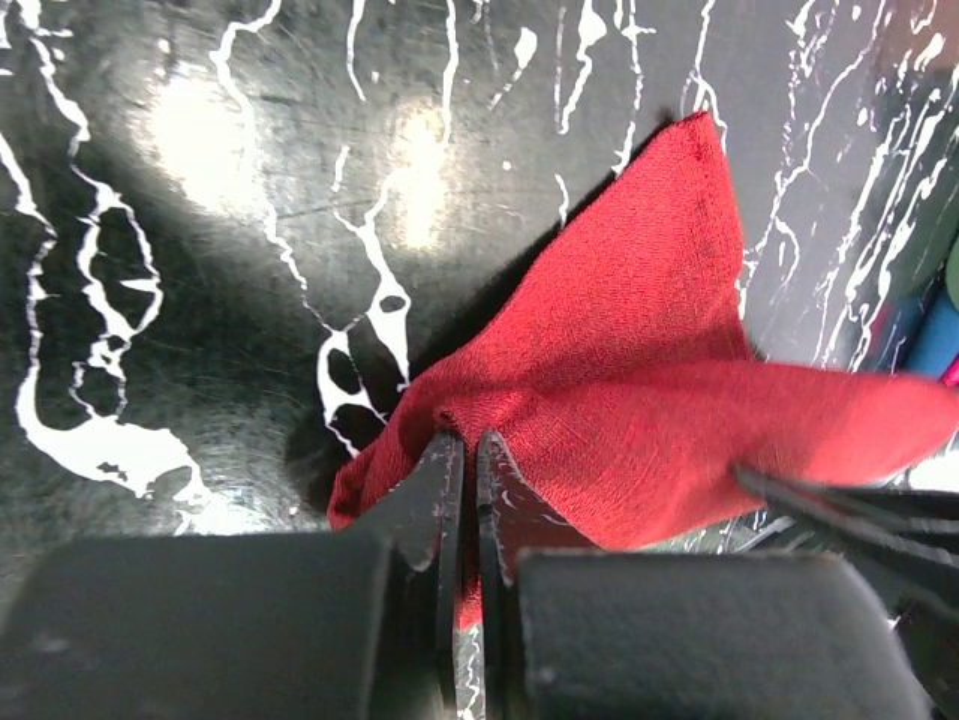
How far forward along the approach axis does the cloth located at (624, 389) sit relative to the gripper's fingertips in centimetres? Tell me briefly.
Roughly 2.8 centimeters ahead of the tips.
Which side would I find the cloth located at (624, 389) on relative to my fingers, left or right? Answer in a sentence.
I'd say right.
